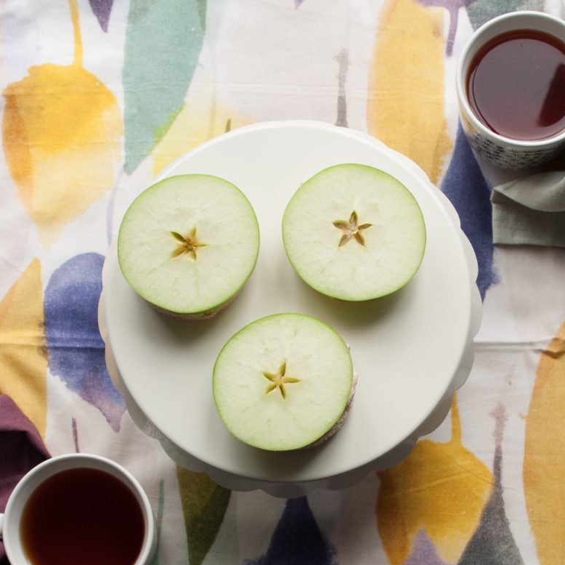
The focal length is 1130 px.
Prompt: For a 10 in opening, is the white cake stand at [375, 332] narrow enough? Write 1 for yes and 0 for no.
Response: 1

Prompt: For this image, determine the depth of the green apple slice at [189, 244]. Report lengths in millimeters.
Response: approx. 577 mm

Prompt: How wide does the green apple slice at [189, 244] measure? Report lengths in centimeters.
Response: approx. 7.3 cm

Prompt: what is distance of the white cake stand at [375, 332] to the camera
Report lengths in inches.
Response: approx. 23.4 in

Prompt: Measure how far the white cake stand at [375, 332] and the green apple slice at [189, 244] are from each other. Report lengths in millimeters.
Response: approx. 107 mm

